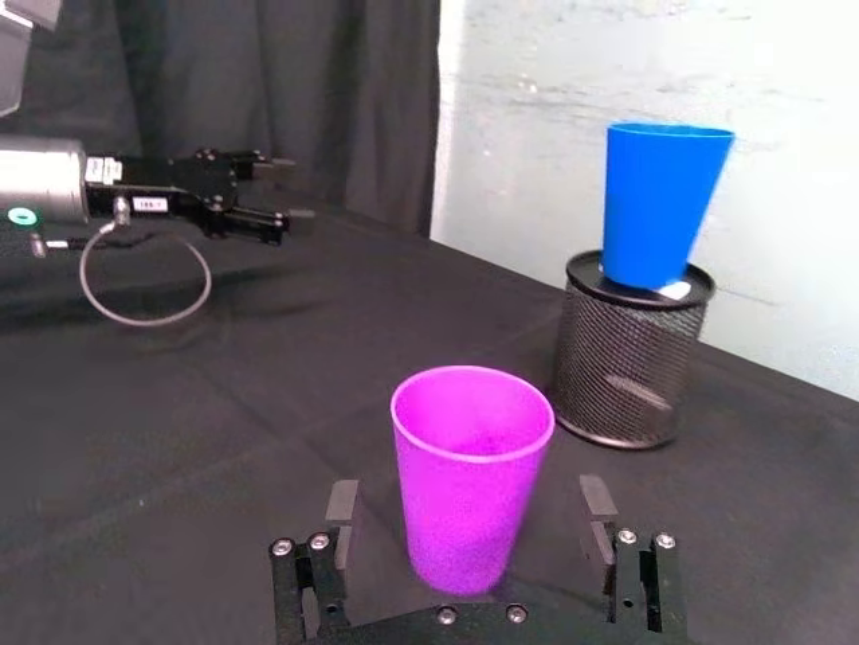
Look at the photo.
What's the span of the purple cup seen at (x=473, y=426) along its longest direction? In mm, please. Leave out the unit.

94

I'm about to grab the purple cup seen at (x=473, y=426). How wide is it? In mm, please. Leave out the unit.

54

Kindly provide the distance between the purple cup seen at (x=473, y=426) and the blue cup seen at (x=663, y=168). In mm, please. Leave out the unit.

155

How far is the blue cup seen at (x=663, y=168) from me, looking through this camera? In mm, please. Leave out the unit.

255

